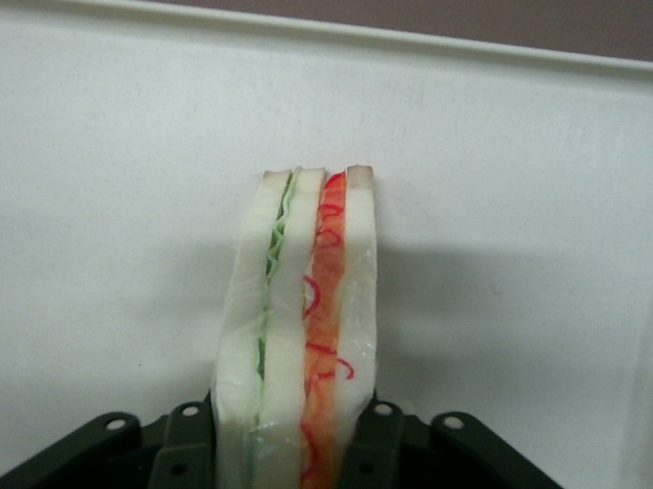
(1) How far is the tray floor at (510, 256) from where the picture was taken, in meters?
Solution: Looks like 0.189 m.
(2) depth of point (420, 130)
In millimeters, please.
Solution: It's roughly 177 mm from the lens.
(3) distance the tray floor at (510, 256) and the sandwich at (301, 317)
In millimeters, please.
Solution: Estimated: 117 mm.
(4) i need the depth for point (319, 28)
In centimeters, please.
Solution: Roughly 16.7 cm.
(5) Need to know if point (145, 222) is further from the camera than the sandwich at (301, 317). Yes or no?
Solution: Yes
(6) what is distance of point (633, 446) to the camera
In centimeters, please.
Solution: 20.9 cm or so.
